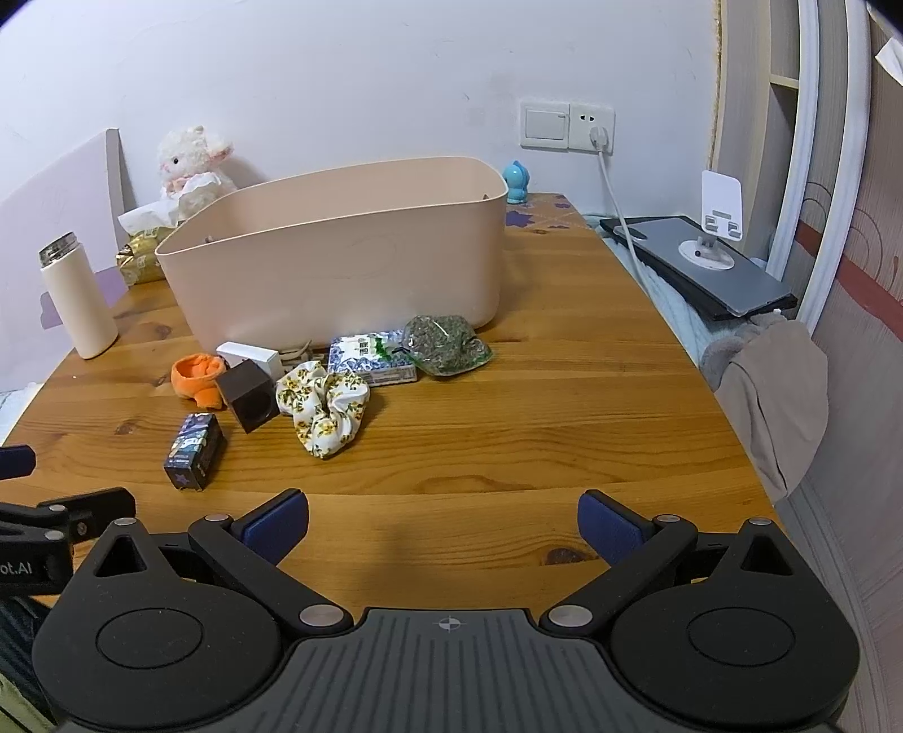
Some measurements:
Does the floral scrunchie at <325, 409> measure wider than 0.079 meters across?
No
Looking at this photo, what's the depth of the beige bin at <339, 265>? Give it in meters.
0.284 meters
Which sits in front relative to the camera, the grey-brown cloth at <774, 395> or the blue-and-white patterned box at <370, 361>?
The blue-and-white patterned box
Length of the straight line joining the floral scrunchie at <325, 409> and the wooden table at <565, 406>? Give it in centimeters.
16.3 centimeters
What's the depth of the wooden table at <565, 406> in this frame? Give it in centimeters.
28.3 centimeters
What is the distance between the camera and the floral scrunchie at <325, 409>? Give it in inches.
10.7 inches
